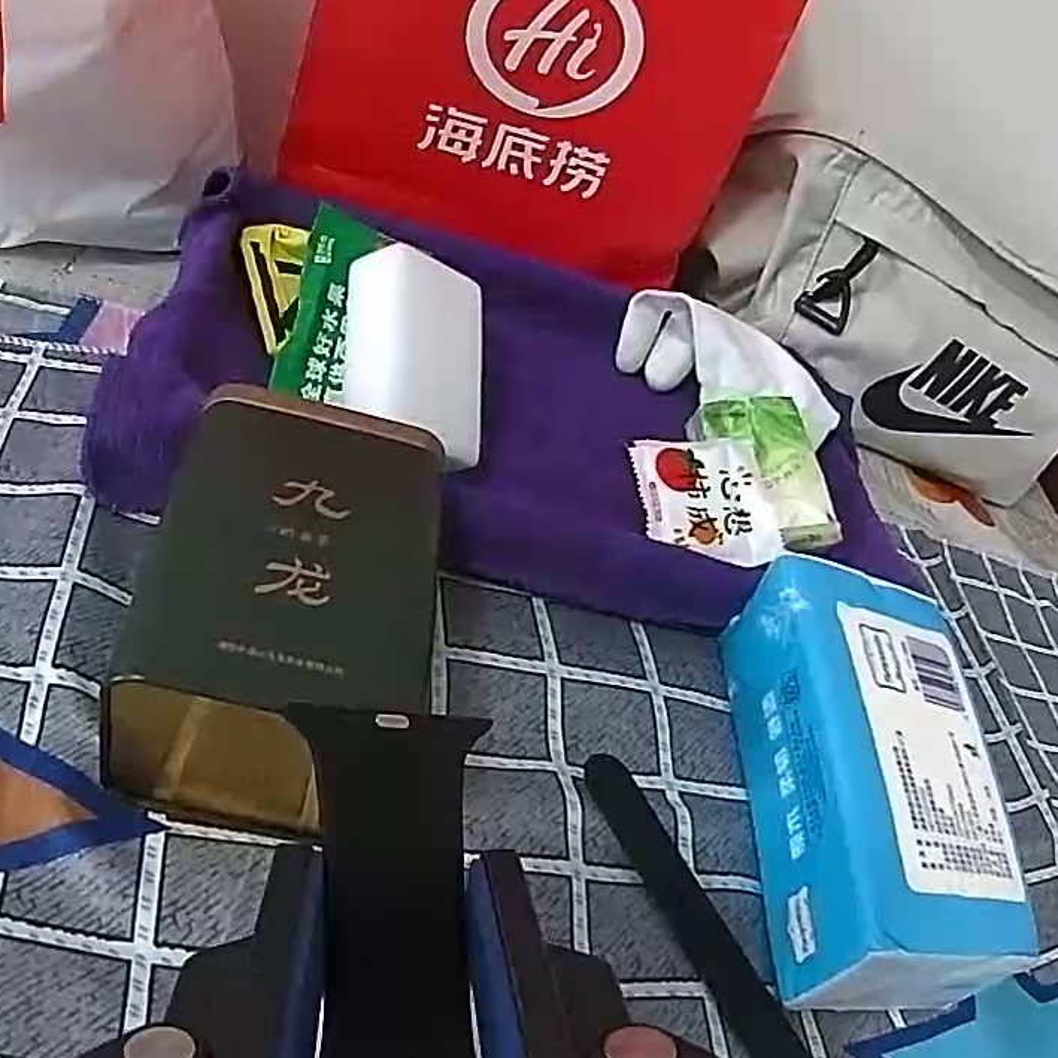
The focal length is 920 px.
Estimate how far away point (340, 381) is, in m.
0.341
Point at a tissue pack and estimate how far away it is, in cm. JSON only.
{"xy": [872, 787], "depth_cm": 25.8}
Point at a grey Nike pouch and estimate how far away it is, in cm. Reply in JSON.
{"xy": [931, 339], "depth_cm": 46.0}
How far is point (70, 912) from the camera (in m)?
0.227
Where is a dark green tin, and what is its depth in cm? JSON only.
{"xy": [282, 578], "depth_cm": 23.5}
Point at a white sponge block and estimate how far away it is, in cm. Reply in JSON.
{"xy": [409, 354], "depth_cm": 32.8}
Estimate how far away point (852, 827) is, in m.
0.251
